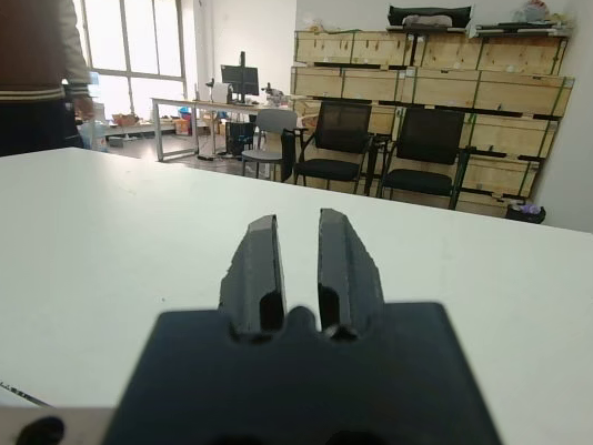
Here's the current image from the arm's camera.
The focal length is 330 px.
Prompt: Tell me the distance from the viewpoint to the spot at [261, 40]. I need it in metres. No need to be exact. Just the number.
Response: 4.68

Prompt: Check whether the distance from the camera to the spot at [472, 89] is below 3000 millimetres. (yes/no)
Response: Yes.

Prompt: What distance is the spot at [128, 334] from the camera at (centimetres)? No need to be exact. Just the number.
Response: 24

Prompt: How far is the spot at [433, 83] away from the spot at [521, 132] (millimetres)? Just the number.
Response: 730

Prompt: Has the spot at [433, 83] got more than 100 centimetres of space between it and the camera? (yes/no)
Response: Yes.

